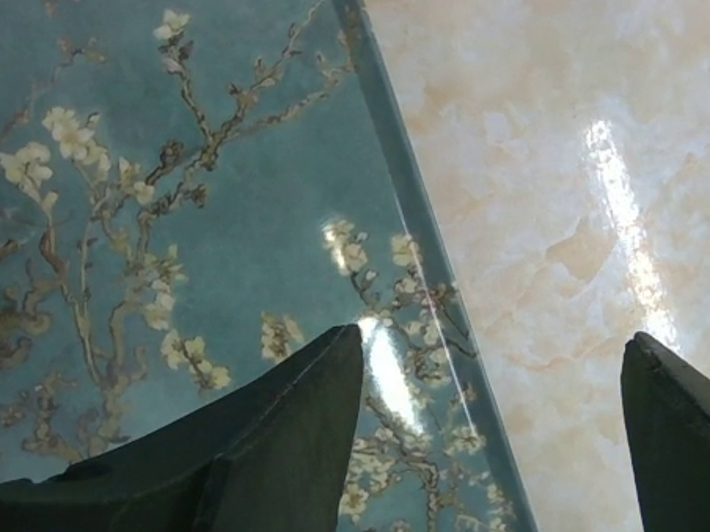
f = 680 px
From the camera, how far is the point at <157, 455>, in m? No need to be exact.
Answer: The depth is 0.09 metres.
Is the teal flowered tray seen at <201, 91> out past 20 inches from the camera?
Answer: no
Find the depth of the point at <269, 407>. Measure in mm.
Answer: It's roughly 102 millimetres from the lens.
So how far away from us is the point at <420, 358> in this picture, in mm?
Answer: Looks like 339 millimetres.
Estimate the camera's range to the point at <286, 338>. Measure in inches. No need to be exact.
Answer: Roughly 13 inches.
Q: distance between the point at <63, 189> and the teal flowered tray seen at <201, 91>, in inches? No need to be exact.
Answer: Around 3 inches.
